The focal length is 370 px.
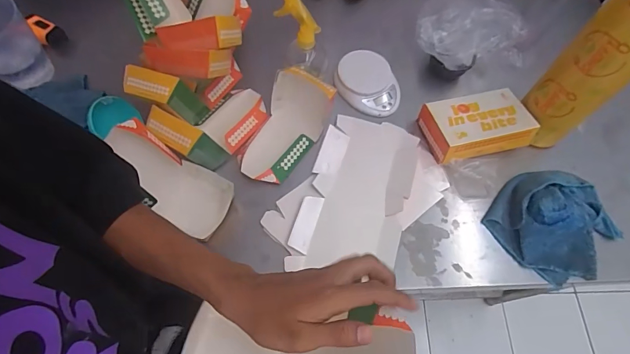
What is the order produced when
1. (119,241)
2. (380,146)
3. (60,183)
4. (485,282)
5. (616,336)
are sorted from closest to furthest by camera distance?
(60,183), (119,241), (485,282), (380,146), (616,336)

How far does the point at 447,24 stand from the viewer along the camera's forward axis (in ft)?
2.425

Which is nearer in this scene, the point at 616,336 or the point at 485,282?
the point at 485,282

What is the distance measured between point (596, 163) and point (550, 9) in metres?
0.346

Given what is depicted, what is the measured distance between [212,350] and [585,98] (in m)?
0.656

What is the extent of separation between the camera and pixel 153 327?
42.7cm

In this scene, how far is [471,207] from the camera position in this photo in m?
0.674

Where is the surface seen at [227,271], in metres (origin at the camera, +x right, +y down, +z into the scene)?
(-0.077, 0.084, 0.333)

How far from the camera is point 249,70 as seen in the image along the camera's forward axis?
0.767 m

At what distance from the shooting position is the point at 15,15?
695 mm

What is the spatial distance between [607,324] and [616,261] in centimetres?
100.1

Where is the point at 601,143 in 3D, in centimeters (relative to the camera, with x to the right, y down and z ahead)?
(57.3, -6.7, 73.0)

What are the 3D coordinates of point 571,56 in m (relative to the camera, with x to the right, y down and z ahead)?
(0.402, -0.189, 0.575)

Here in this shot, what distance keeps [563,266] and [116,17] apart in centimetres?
110.0

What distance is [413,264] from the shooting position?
629 millimetres

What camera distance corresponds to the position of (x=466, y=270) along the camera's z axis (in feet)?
2.039

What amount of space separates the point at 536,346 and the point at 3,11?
1.749 m

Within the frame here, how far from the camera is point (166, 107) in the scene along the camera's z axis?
2.058ft

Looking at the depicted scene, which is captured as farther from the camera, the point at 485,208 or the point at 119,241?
the point at 485,208

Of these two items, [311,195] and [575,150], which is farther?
[575,150]

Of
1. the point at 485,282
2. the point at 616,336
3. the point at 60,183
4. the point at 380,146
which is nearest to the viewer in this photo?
the point at 60,183

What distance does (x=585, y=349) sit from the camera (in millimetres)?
1315

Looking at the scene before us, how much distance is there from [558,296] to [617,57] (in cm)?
118.8
